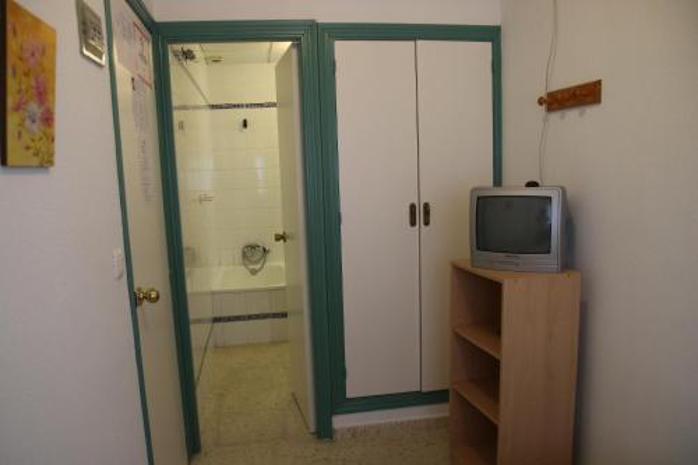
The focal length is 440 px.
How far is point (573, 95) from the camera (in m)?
1.778
